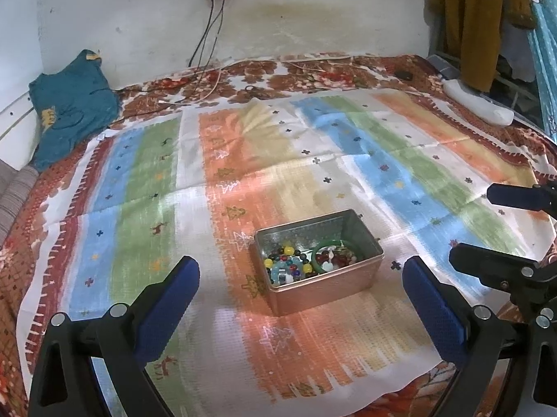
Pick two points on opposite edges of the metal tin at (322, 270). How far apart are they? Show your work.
True span ~ 11.3 cm
Edges: (307, 219), (332, 301)
Apparent span = sqrt((332 - 307)**2 + (301 - 219)**2) = 86 px
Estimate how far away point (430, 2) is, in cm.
99.3
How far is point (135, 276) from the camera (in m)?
0.300
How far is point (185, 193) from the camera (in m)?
0.435
